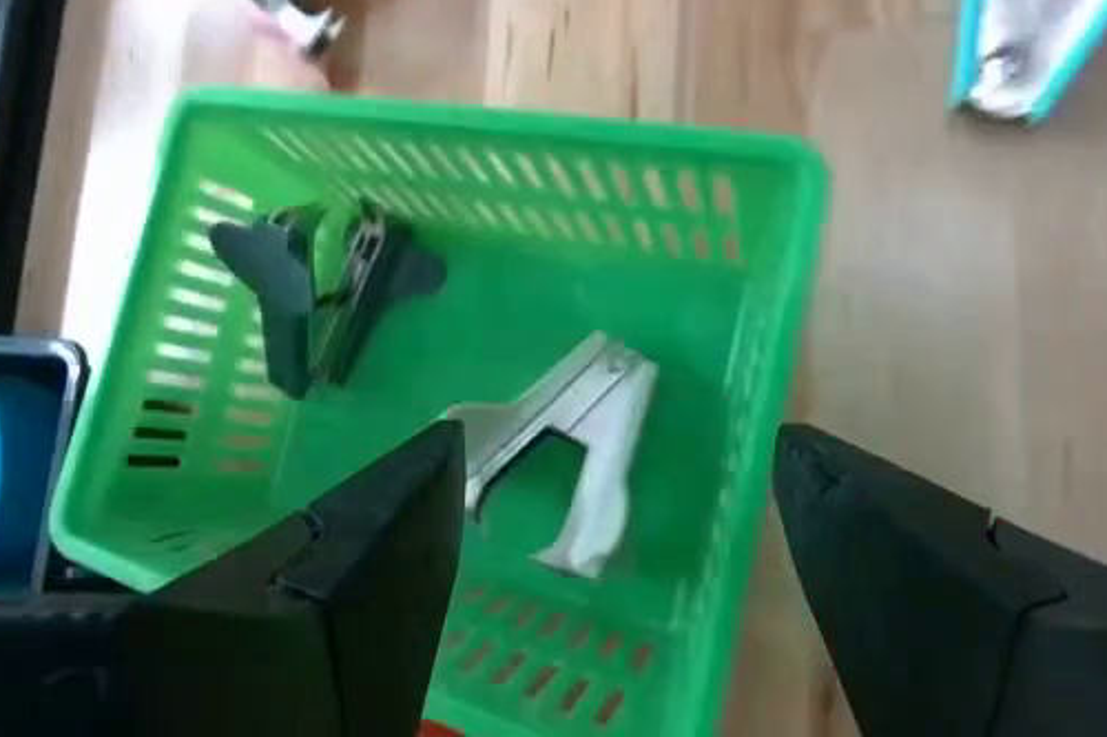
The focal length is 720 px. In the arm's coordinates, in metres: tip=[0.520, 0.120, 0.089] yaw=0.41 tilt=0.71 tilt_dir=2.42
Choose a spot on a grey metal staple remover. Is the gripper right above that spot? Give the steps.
Grey metal staple remover: at (565, 439)
Spot straight below the gripper: (702, 500)
Gap right in the picture ≈ -0.031 m
Gap up in the picture ≈ 0.014 m
Picture right, in the arm's axes = (cos(yaw), sin(yaw)) = (cos(0.41), sin(0.41)) = (0.917, 0.399)
Picture up, in the arm's axes = (-sin(yaw), cos(yaw)) = (-0.399, 0.917)
Move = gap right * picture right + gap up * picture up = -0.031 * (0.917, 0.399) + 0.014 * (-0.399, 0.917) = (-0.034, 0.000) m
Goal = tip + move = (0.520, 0.120) + (-0.034, 0.000) = (0.486, 0.120) m
Length of the move = sqrt((-0.034)^2 + 0.000^2) = 0.034 m
Lined up (within 0.02 m)? 0.034 >= 0.02, so no
